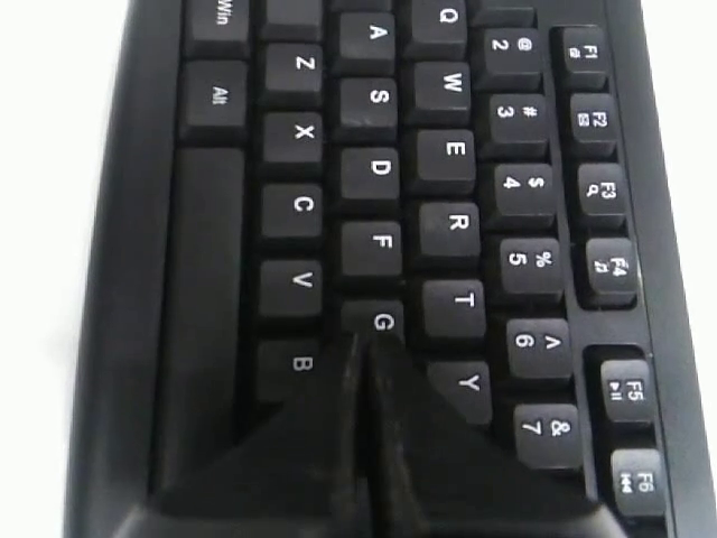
Q1. Check whether the distance from the camera to the point at column 249, row 276 exceeds 9.7 cm. (yes/no)
A1. yes

Q2. what is distance of the point at column 626, row 156 to the camera
(in centimeters)
A2. 14.1 cm

Q3. The point at column 318, row 300 — depth? (in centimeters)
A3. 12.9 cm

Q4. Depth ordering question: the point at column 78, row 397 in front of the point at column 115, row 64 relative to the camera? (yes/no)
A4. yes

Q5. Please report the distance between the lens and the point at column 445, row 194. (in centimeters)
A5. 13.8 cm

